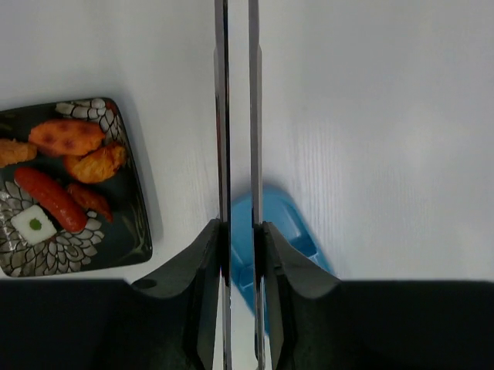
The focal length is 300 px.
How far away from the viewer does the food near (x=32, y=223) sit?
The food near (x=32, y=223) is at a depth of 13.3 in.
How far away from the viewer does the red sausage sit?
The red sausage is at a depth of 12.8 in.
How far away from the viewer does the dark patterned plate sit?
The dark patterned plate is at a depth of 14.2 in.
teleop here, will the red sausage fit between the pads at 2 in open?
yes
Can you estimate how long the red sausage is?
The overall length of the red sausage works out to 3.7 in.
